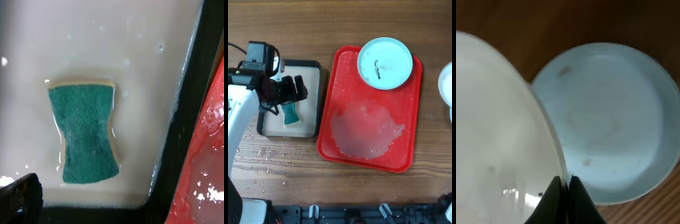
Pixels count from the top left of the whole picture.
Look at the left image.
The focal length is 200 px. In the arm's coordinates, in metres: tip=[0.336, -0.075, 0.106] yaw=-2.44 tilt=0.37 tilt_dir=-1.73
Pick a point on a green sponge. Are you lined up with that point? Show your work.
Green sponge: pixel (85, 134)
Going straight down, the gripper lands at: (110, 122)
Offset right in the image ≈ -0.025 m
Offset up in the image ≈ -0.004 m
Image right, in the arm's axes = (cos(yaw), sin(yaw)) = (cos(-2.44), sin(-2.44)) = (-0.764, -0.645)
Image up, in the arm's axes = (-sin(yaw), cos(yaw)) = (0.645, -0.764)
Move = offset right * image right + offset up * image up = -0.025 * (-0.764, -0.645) + (-0.004) * (0.645, -0.764) = (0.017, 0.019) m
Target = tip + move = (0.336, -0.075) + (0.017, 0.019) = (0.353, -0.056) m
Length of the move = sqrt(0.017^2 + 0.019^2) = 0.025 m
Lined up (within 0.02 m)? 0.025 >= 0.02, so no
